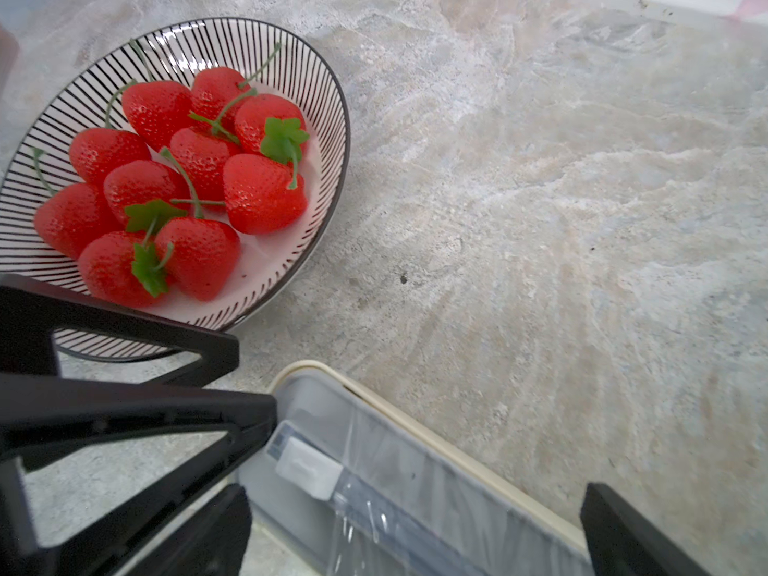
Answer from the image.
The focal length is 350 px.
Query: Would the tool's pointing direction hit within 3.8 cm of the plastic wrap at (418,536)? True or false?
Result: True.
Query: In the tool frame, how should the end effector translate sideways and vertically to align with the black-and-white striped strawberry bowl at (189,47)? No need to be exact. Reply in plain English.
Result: You'd move 15 cm left and 12 cm up.
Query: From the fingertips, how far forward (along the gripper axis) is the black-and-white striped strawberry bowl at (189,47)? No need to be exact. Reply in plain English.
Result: 21 cm forward.
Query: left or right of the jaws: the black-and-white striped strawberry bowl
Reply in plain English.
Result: Pretty sure it's left.
